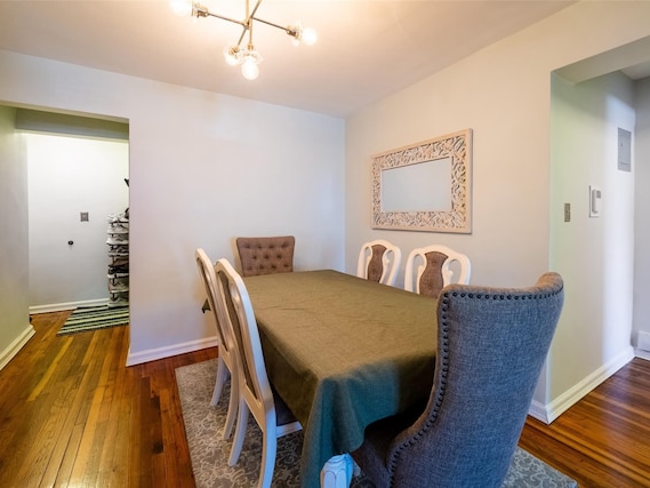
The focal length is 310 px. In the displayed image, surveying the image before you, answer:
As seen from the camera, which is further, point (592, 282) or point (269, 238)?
point (269, 238)

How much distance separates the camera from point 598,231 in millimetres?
2093

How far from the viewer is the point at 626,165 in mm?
2345

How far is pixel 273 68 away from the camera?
2.43m

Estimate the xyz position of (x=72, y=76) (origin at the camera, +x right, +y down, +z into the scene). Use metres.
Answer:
(-1.90, -1.27, 2.46)

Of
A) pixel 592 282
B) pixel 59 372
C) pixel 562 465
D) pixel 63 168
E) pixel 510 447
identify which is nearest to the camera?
pixel 510 447

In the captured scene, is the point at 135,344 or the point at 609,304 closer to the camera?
the point at 609,304

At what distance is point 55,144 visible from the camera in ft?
13.8

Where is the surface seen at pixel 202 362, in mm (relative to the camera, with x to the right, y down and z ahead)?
(-1024, 1004, 2688)

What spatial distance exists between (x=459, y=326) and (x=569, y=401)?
1945 mm

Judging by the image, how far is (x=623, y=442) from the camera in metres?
1.58

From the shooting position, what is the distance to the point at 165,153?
2769 mm

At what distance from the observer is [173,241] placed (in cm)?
284

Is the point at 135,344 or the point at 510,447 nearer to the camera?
the point at 510,447

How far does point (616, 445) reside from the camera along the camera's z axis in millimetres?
1567

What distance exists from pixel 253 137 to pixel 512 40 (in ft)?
7.45

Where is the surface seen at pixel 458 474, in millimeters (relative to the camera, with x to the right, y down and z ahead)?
(361, 621, 820)

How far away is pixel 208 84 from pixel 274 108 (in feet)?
2.26

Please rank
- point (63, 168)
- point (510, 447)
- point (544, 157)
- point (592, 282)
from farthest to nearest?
point (63, 168) > point (592, 282) > point (544, 157) > point (510, 447)

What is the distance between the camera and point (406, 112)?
2741 millimetres

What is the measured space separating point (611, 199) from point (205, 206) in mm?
3323

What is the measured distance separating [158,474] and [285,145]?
281cm

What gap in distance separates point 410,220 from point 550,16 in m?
1.55
